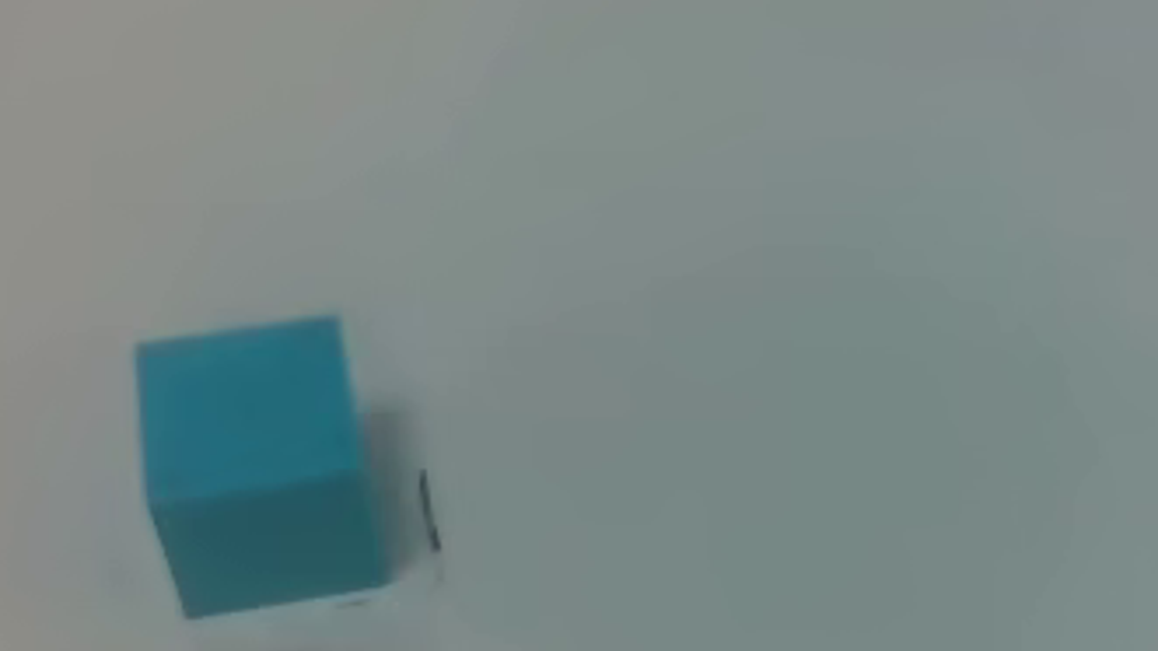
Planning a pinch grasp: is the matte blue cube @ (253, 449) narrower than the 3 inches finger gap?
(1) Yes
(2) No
(1)
